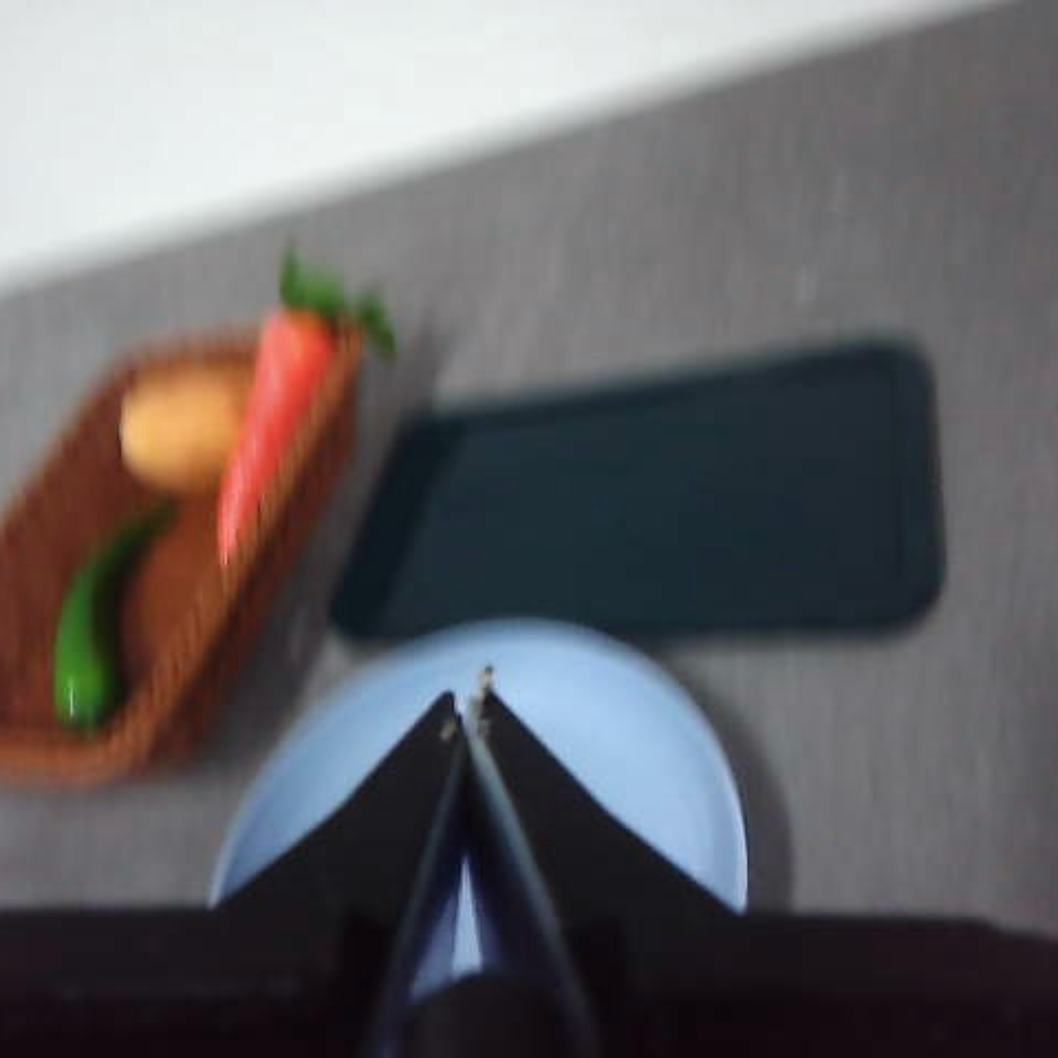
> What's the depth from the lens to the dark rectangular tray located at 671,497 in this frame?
442 mm
